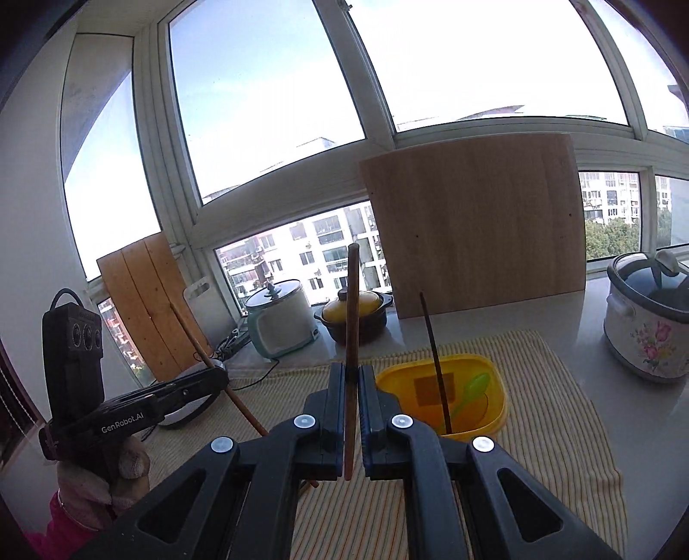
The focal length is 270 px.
which one is more distant the spot at column 499, row 111 or the spot at column 534, row 343
Use a full sentence.
Of the spot at column 499, row 111 and the spot at column 534, row 343, the camera is farther from the spot at column 499, row 111.
the spot at column 276, row 341 or the spot at column 163, row 414 nearer to camera
Use a full sentence.
Of the spot at column 276, row 341 and the spot at column 163, row 414, nearest the camera position is the spot at column 163, row 414.
distance from the spot at column 307, row 176 to the spot at column 499, row 111? (Unit: m) Use a full sentence.
The straight-line distance between the spot at column 307, row 176 and the spot at column 499, row 111 is 0.567 m.
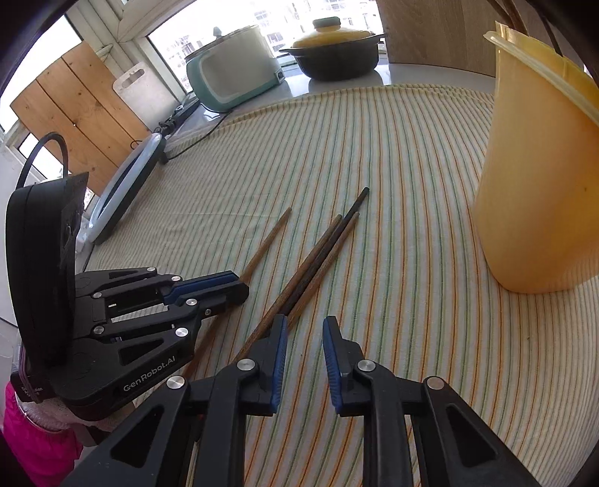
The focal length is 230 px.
which one is more distant the spot at column 302, row 89 or the spot at column 426, row 327
Use a full sentence.
Of the spot at column 302, row 89 and the spot at column 426, row 327, the camera is farther from the spot at column 302, row 89.
the spot at column 152, row 166 or the spot at column 293, row 422 nearer to camera
Use a full sentence.
Of the spot at column 152, row 166 and the spot at column 293, row 422, nearest the camera position is the spot at column 293, row 422.
distance from the spot at column 136, row 218 to the spot at column 426, row 327? (Unit: m) Use a full sentence.
The straight-line distance between the spot at column 136, row 218 and the spot at column 426, row 327 is 0.380 m.
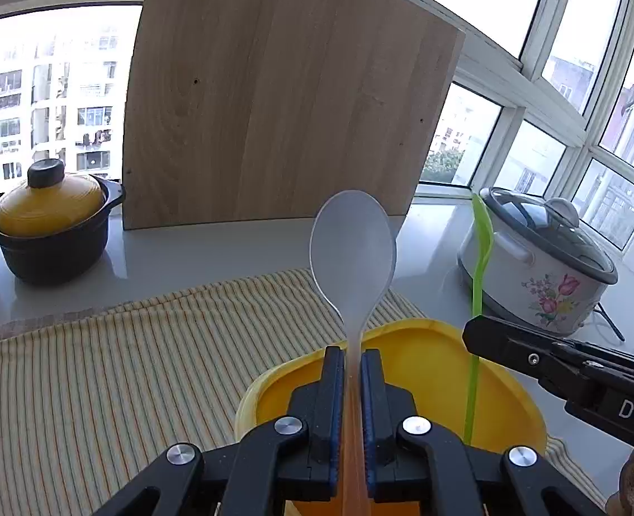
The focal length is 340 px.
which one is more distant the spot at column 71, row 132 or the spot at column 434, row 359
Use a full sentence.
Of the spot at column 71, row 132 and the spot at column 434, row 359, the camera is farther from the spot at column 71, row 132.
the spot at column 444, row 473 or the spot at column 298, row 161 nearer to camera
Use a full sentence.
Of the spot at column 444, row 473 and the spot at column 298, row 161, nearest the camera position is the spot at column 444, row 473.
distance from the spot at column 444, row 473 to the spot at column 298, row 161? (Unit: m) Use a full sentence.
The straight-line distance between the spot at column 444, row 473 and the spot at column 298, row 161 is 0.510 m.
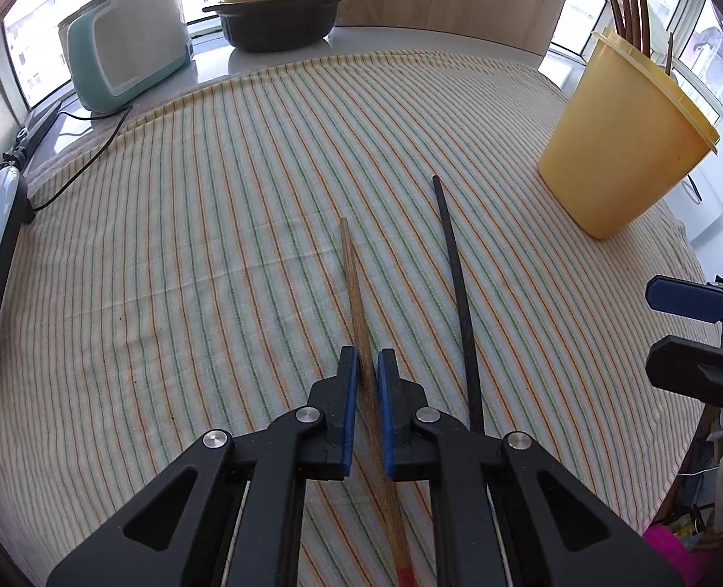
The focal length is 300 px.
which one is more distant the spot at column 295, row 508 or the spot at column 516, row 134
Use a full sentence.
Of the spot at column 295, row 508 and the spot at column 516, row 134, the camera is farther from the spot at column 516, row 134.
the spot at column 255, row 344 or the spot at column 537, row 152 nearer to camera
Use a full sentence.
Of the spot at column 255, row 344 and the spot at column 537, row 152, nearest the camera position is the spot at column 255, row 344.
distance from the spot at column 295, row 508 to the spot at column 395, row 247? (Unit: m) Use a full sentence.
The straight-line distance between the spot at column 295, row 508 and the spot at column 395, row 247 is 0.130 m.
